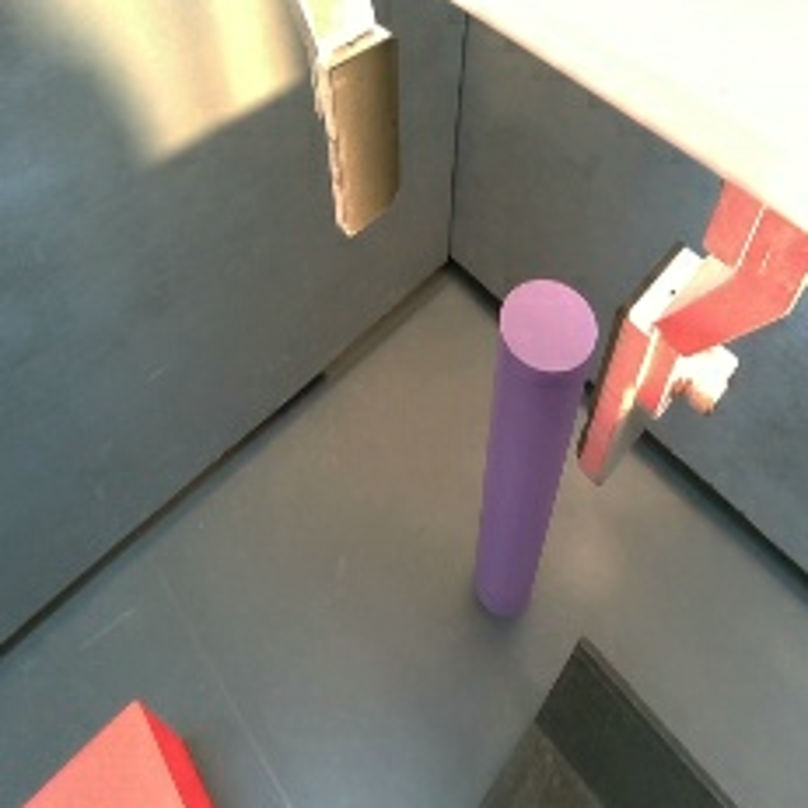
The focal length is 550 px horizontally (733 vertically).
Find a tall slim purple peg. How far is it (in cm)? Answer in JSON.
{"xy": [529, 459], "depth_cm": 20.1}
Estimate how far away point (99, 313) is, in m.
0.293
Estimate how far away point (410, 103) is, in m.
0.384
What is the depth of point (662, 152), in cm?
32.2
